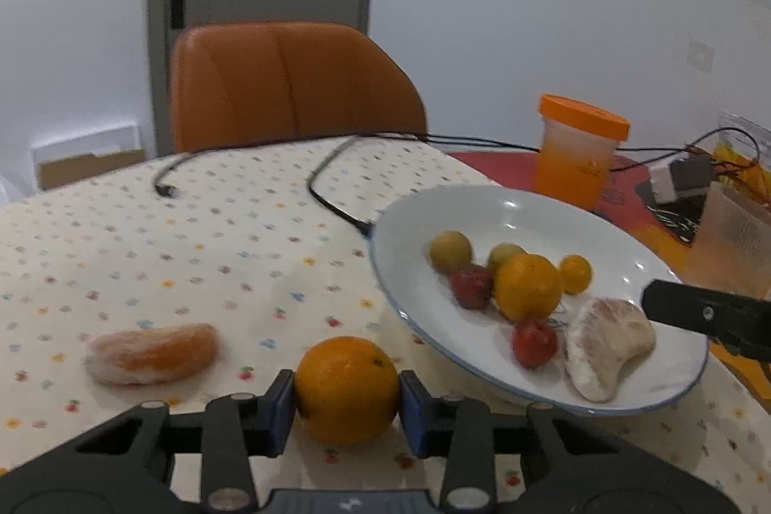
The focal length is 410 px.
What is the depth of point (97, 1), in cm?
100.1
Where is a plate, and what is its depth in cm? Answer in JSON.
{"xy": [553, 229], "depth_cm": 27.5}
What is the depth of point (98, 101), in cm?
122.4
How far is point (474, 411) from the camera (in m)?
0.094
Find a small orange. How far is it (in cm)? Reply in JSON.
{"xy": [529, 281], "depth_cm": 19.9}
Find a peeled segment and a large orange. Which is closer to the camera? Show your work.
Peeled segment: at (611, 331), depth ≈ 18.6 cm
Large orange: at (346, 378), depth ≈ 12.8 cm
Compare the depths: 12.8 < 18.6
Closer to the camera: large orange
